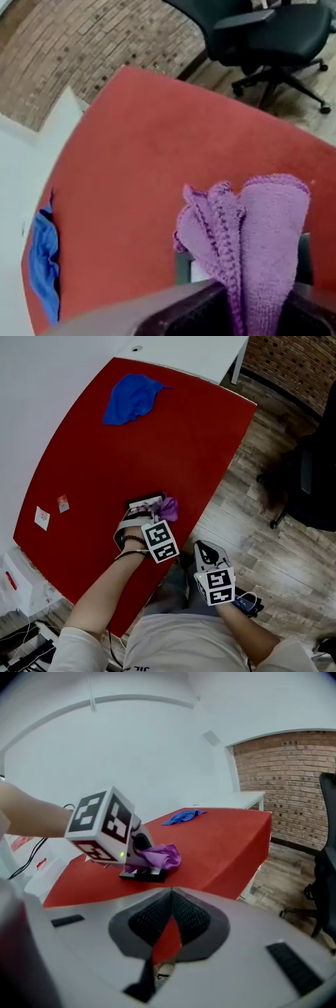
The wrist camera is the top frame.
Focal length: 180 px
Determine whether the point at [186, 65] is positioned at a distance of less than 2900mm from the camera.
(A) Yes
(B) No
(A) Yes
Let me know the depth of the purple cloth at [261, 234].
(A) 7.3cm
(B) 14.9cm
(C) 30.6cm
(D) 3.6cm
(A) 7.3cm
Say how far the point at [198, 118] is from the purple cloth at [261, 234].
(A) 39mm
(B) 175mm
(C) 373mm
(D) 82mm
(B) 175mm
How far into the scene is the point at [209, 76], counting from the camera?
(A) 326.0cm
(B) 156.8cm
(B) 156.8cm
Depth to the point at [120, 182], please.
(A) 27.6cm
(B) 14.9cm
(A) 27.6cm
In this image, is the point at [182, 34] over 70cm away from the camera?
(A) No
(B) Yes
(B) Yes
